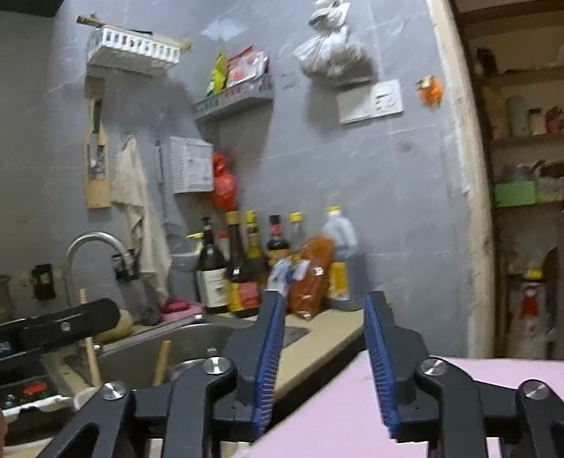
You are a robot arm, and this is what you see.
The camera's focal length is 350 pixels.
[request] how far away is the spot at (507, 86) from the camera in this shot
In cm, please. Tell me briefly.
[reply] 159.2 cm.
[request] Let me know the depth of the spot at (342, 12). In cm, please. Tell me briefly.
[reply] 74.0 cm from the camera.
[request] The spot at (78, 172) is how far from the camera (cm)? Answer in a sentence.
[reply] Its depth is about 74.7 cm.
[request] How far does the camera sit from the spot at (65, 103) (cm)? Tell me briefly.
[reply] Close to 70.9 cm.
